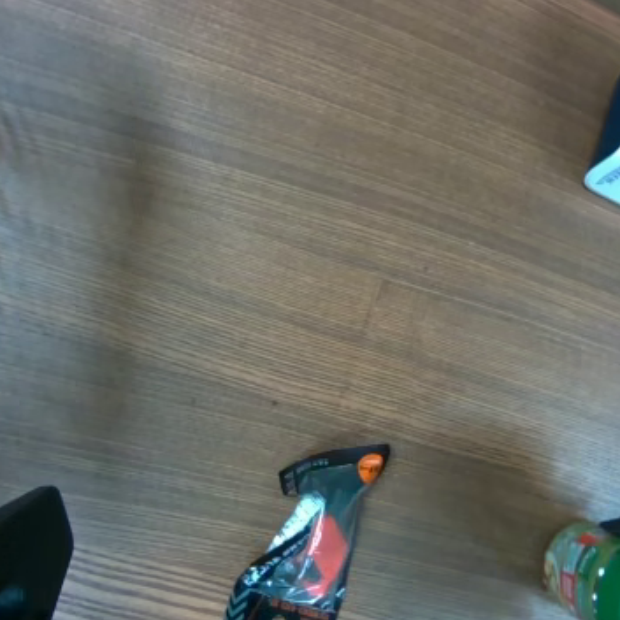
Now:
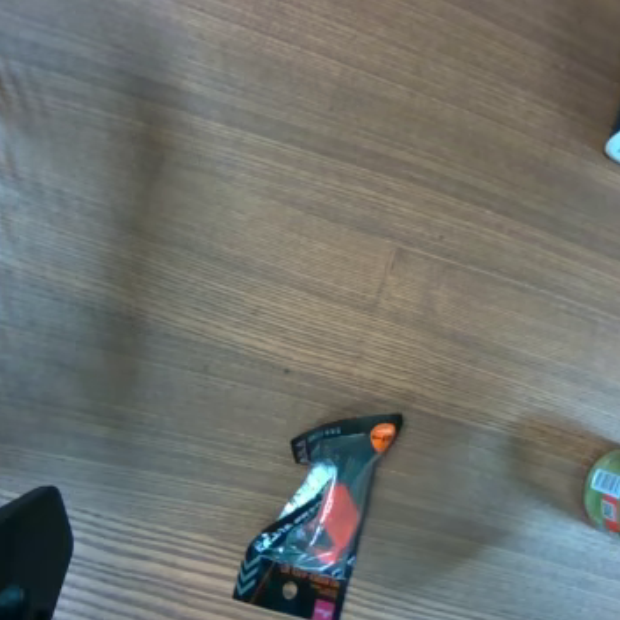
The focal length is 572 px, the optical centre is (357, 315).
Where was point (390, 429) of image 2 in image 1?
[378, 460]
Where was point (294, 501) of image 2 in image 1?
[282, 533]
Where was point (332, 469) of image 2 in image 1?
[320, 501]
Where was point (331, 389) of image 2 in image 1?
[318, 420]
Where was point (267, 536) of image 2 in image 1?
[256, 570]
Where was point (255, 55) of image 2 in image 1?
[242, 94]
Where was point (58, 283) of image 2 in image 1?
[48, 319]
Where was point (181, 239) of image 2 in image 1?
[170, 274]
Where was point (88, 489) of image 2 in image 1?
[76, 524]
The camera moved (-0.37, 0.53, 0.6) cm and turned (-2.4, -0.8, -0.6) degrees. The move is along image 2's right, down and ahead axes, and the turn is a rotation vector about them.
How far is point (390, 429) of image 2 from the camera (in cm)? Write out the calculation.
Match in image 1: (378, 460)
Lens distortion: small
With the camera's turn undone = (378, 460) rotated by (2.4, 0.8, 0.6) degrees = (384, 435)
Disparity in x = 384 − 390 = -6 px, too small to triangulate
Depth ≈ 37.9 cm
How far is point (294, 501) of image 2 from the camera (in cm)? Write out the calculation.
Match in image 1: (282, 533)
Lens distortion: small
With the camera's turn undone = (282, 533) rotated by (2.4, 0.8, 0.6) degrees = (289, 505)
Disparity in x = 289 − 294 = -5 px, too small to triangulate
Depth ≈ 36.3 cm
